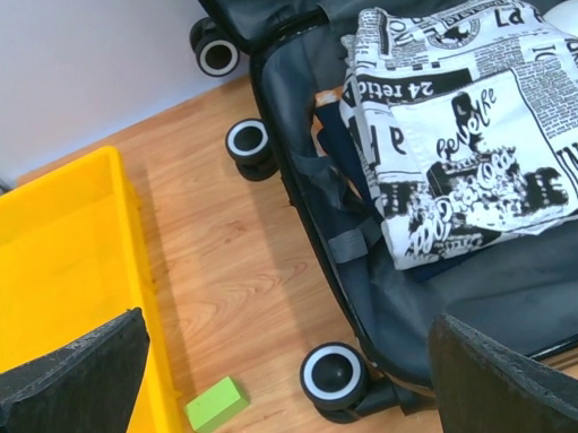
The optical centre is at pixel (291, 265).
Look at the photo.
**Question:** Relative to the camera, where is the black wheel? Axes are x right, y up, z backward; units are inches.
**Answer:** (1.3, -3.4, -14.9)

